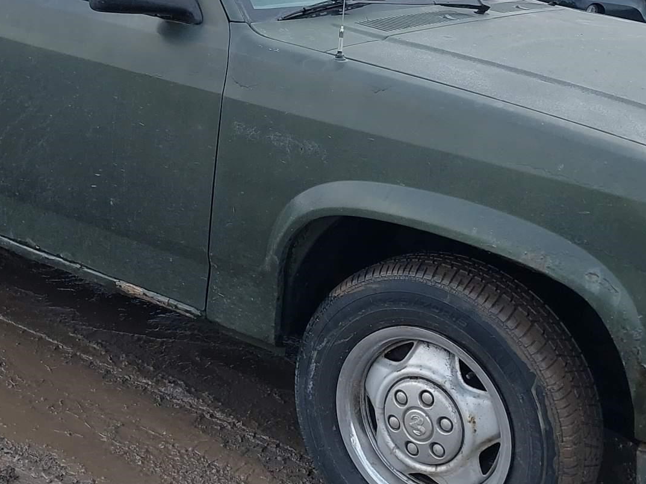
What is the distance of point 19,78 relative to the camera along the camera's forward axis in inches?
140

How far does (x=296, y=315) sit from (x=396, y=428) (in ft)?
1.45

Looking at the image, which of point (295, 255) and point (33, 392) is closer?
point (295, 255)

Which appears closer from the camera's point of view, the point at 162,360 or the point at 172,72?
the point at 172,72

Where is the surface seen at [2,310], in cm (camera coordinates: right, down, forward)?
(-122, 26, 440)

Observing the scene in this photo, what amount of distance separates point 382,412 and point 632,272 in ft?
2.71

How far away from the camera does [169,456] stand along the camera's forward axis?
3.58 metres

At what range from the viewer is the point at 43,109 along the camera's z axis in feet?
11.6

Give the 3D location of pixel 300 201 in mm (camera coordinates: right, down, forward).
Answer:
(-60, -108, 3099)

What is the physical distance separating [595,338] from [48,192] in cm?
168

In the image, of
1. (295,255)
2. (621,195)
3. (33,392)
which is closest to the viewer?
(621,195)

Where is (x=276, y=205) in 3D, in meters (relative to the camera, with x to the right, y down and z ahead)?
(-0.13, -0.10, 3.17)

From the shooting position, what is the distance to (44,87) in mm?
3511

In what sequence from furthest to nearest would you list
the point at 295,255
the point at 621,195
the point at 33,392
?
the point at 33,392 > the point at 295,255 > the point at 621,195

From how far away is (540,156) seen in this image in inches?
110

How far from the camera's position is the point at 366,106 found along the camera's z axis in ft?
9.87

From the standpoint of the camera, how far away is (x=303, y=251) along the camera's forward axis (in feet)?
10.6

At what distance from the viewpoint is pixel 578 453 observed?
2951mm

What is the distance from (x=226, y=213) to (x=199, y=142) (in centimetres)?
21

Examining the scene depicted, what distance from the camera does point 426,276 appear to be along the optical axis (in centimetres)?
302

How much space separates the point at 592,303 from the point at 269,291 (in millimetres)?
923

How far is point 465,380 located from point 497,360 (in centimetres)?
17

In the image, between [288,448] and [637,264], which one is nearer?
[637,264]
